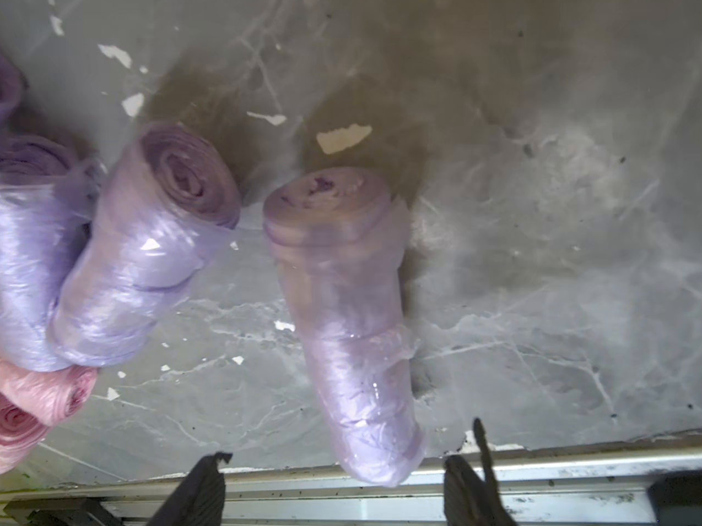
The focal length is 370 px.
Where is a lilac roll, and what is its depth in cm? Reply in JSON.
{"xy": [336, 226], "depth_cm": 8.8}
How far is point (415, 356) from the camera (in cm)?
14.6
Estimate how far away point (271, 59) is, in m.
0.10
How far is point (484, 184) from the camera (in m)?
0.10
